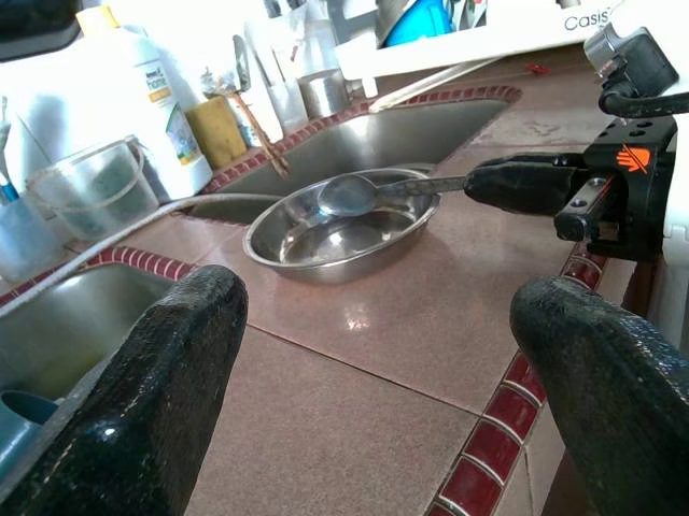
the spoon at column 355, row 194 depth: 33 centimeters
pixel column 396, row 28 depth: 77 centimeters
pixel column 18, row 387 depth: 45 centimeters
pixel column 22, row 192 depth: 47 centimeters
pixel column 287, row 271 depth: 28 centimeters
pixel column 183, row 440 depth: 7 centimeters
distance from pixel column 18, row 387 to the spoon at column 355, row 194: 41 centimeters
